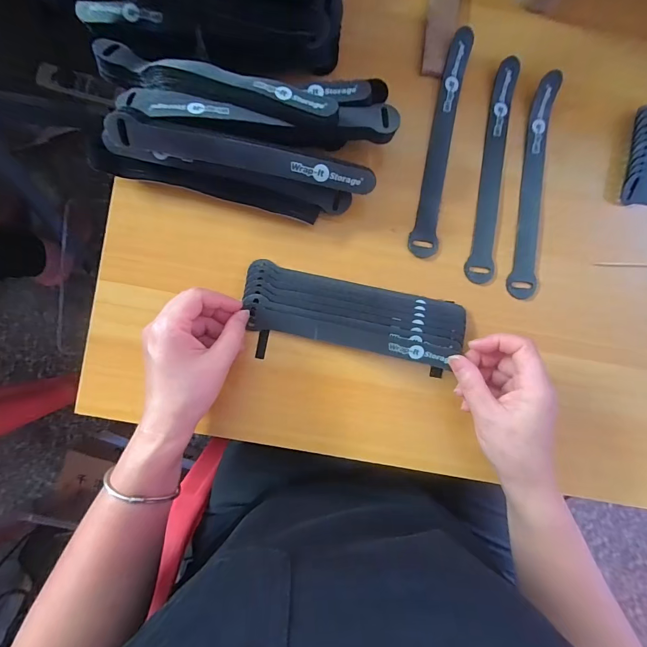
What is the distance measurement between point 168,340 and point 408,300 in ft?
0.674

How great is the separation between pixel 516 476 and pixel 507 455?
18 millimetres

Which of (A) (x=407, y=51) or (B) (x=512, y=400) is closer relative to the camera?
(B) (x=512, y=400)

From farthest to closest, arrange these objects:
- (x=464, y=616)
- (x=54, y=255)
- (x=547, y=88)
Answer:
(x=54, y=255), (x=547, y=88), (x=464, y=616)

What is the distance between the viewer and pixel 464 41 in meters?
0.327

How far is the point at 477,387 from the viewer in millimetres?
284

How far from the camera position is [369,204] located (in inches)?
13.15

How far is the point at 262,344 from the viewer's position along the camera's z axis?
32.5cm

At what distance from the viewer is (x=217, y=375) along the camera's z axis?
280 mm

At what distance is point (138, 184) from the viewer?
32.5 cm

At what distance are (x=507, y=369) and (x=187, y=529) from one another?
346 millimetres

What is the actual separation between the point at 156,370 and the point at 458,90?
1.192 feet

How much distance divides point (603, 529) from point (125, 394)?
1.194m

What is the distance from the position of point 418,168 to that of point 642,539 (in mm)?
1206

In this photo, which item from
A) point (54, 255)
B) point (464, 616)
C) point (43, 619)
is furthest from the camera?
point (54, 255)

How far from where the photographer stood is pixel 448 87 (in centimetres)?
33.4

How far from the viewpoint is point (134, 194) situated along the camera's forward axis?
1.065 feet

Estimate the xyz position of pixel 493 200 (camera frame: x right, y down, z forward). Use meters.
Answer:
(0.160, -0.116, 0.334)

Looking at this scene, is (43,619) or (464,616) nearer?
(464,616)

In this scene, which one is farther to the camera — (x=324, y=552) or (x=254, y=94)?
(x=254, y=94)

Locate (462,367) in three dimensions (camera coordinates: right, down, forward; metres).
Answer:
(0.114, 0.036, 0.290)

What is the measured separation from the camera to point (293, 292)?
1.046 feet

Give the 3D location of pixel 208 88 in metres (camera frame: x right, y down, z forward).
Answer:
(-0.090, -0.185, 0.279)
